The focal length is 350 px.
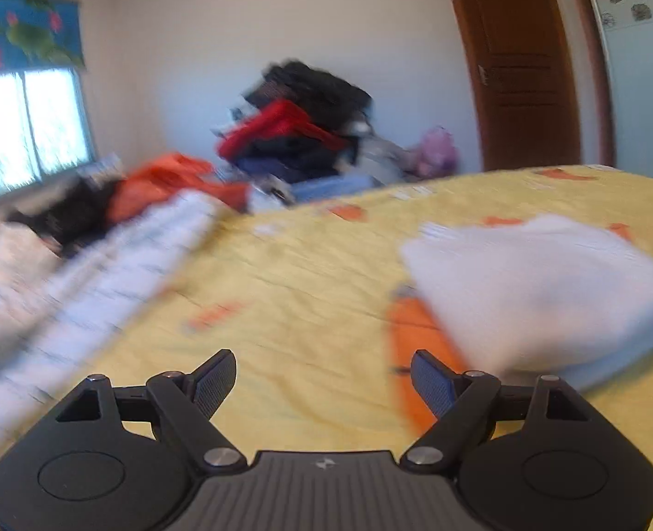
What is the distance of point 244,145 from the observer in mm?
1775

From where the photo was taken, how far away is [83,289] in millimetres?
444

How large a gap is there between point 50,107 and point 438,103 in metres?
2.704

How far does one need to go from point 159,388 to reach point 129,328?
390mm

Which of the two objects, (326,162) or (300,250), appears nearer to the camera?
(300,250)

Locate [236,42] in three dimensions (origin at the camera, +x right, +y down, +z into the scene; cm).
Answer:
(-65.0, -163.5, 208.6)

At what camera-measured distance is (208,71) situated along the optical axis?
2188mm

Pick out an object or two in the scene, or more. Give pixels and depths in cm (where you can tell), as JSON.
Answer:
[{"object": "window", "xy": [24, 131]}, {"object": "brown door", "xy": [523, 66], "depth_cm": 190.7}, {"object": "white patterned quilt", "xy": [80, 288], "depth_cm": 44.3}, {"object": "yellow bedspread", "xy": [292, 297], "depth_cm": 41.7}]

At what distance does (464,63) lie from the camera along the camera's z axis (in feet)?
6.582

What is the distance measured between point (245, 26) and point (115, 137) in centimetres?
129.1

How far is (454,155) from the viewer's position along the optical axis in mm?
2071

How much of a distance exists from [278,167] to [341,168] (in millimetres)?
404

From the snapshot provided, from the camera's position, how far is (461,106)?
214.2 cm

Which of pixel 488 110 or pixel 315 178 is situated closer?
pixel 315 178

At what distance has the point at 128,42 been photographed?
6.848ft

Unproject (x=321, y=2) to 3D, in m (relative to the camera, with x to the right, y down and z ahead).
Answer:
(-0.032, -1.864, 1.926)

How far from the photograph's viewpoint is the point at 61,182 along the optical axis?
1693 millimetres

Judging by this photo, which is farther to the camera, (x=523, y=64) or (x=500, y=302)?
(x=523, y=64)
